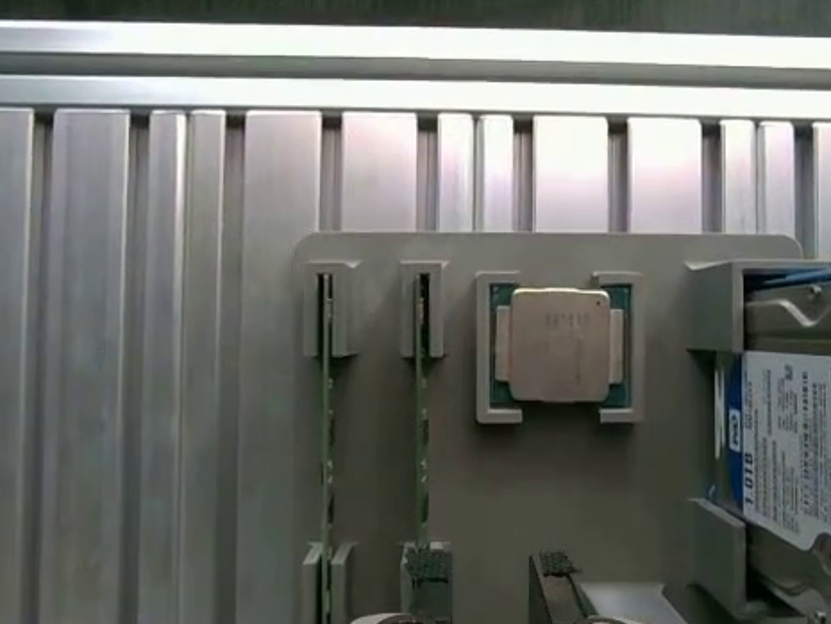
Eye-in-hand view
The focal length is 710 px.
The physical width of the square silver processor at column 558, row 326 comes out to 4 cm.
